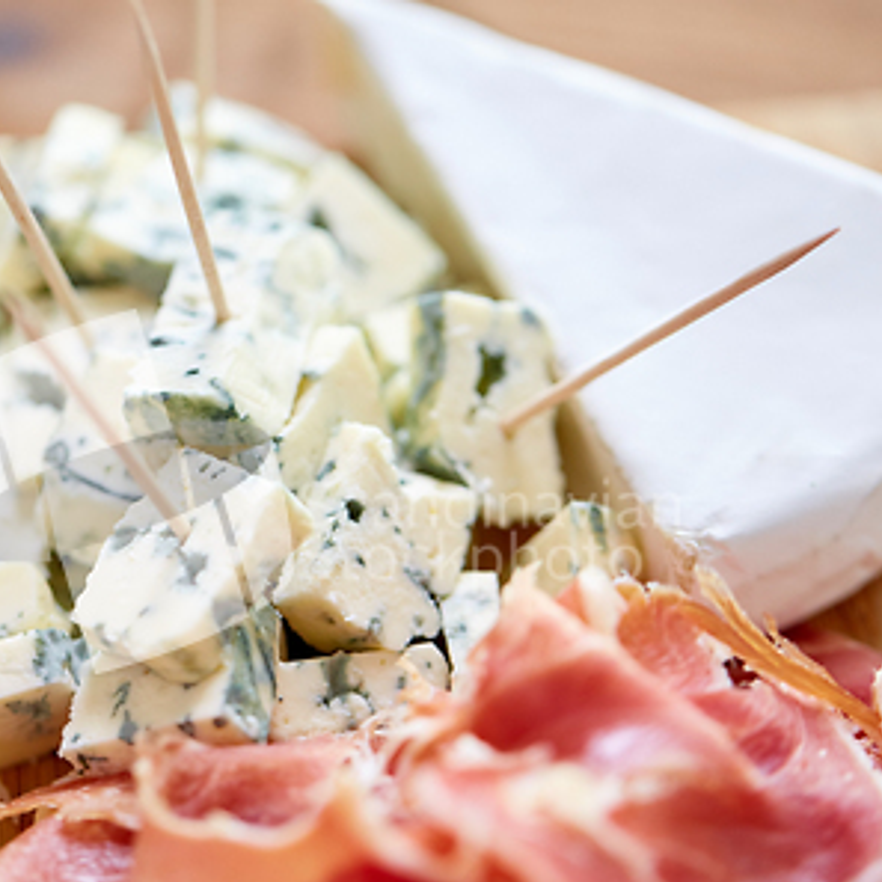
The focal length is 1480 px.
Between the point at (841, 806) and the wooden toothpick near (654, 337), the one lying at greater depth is the wooden toothpick near (654, 337).
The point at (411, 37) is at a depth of 0.207 m.
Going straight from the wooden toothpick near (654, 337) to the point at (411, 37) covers 0.066 m.
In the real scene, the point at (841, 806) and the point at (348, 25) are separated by 0.126 m, point to point.
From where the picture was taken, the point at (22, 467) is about 0.185 m away.
